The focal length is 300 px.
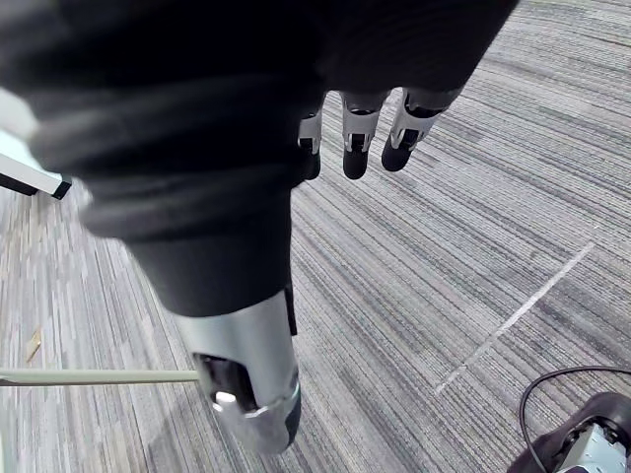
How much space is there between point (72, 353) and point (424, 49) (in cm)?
140.3

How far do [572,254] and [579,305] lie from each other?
73 mm

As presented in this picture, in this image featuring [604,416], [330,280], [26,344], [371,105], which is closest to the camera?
[371,105]

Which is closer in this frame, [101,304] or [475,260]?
[475,260]

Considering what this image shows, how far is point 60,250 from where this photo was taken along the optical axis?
1.493 m

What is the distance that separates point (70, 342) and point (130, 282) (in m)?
0.356

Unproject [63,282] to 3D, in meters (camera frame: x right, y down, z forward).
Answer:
(-1.078, 0.154, 1.347)

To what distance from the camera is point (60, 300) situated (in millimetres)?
1294

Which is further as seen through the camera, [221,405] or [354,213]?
[354,213]

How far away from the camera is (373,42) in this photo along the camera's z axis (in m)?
0.057

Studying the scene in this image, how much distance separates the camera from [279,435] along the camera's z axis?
6.9 cm

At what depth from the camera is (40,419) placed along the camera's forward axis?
1043 mm

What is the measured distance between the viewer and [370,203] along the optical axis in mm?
644

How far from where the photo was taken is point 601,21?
0.496 meters

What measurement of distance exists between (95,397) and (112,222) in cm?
116.2

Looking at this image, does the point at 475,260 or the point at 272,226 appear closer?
the point at 272,226

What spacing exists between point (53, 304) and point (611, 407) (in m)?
1.745

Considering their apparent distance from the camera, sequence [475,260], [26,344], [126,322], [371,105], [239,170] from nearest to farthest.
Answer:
[239,170], [371,105], [475,260], [126,322], [26,344]

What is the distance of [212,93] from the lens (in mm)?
39

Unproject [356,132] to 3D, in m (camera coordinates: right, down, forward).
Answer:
(0.026, -0.059, 0.154)

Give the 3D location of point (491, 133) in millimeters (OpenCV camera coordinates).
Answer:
(340, -208, 545)

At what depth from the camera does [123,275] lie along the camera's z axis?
1087 mm

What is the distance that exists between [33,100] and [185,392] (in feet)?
2.702
